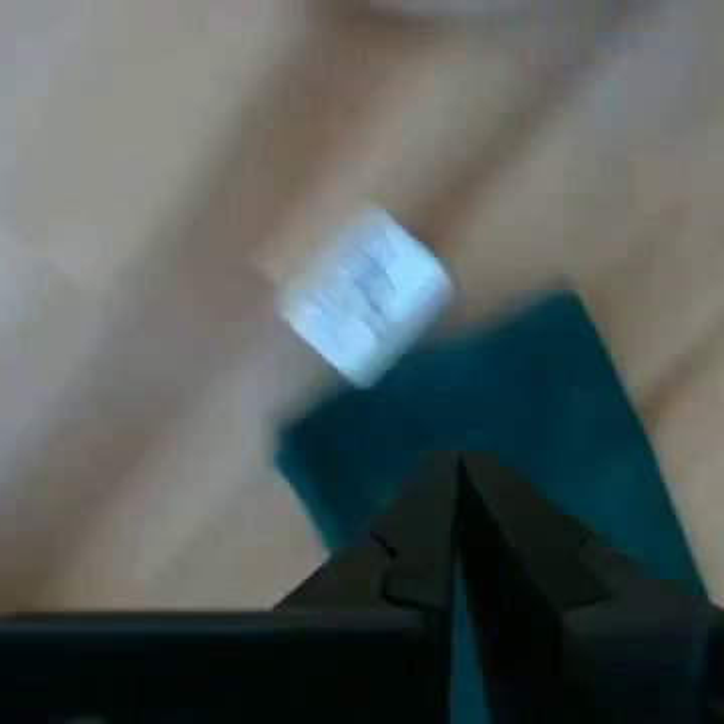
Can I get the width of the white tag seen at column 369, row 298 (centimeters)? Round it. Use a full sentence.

Measured across, the white tag seen at column 369, row 298 comes to 5 cm.

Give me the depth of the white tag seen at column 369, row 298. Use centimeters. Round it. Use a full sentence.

From the lens, the white tag seen at column 369, row 298 is about 23 cm away.

